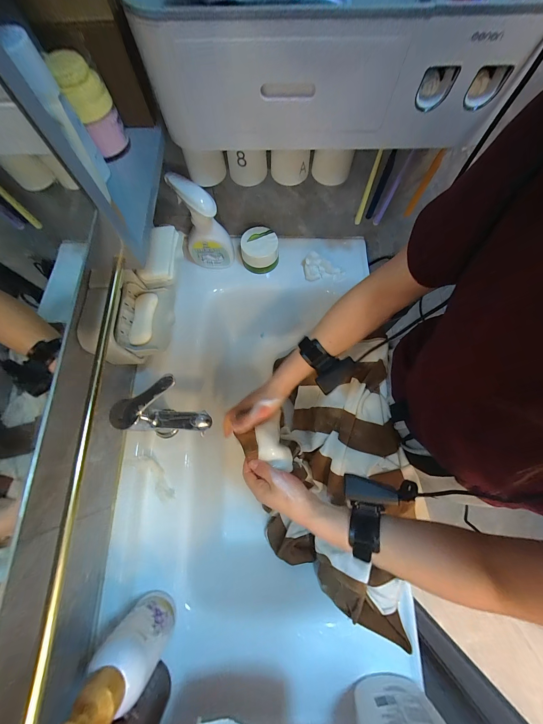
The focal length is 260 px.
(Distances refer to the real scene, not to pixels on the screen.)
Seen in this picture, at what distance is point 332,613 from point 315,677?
82 mm

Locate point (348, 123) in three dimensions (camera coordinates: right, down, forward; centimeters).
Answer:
(9.7, -29.8, 33.1)

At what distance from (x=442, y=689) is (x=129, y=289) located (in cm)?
92.9

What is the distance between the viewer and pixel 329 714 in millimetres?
397

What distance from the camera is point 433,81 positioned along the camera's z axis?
0.30 meters

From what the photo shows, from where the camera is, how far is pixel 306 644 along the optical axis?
1.426 feet

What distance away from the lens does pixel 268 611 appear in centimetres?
46.1

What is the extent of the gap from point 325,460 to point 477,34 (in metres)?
0.61

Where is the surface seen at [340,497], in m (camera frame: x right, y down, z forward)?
(0.135, 0.266, 0.522)

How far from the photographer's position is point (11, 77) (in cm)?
24.2

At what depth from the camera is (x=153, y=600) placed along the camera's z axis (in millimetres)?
414

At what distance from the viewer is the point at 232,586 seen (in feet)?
1.62

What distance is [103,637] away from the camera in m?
0.39

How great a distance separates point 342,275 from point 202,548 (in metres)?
0.66

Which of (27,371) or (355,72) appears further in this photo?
(27,371)

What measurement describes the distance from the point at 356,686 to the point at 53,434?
580 millimetres

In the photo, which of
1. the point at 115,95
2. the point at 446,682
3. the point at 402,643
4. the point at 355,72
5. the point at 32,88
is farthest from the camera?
the point at 446,682

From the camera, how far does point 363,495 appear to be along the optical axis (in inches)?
14.05

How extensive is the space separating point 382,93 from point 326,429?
1.678 ft

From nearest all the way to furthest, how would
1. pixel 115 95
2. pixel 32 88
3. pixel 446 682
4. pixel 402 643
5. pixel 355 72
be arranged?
1. pixel 32 88
2. pixel 355 72
3. pixel 115 95
4. pixel 402 643
5. pixel 446 682

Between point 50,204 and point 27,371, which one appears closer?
point 27,371

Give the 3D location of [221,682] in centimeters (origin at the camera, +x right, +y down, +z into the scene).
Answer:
(-8.3, 53.3, 44.0)

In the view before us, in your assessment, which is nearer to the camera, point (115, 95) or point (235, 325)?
point (115, 95)
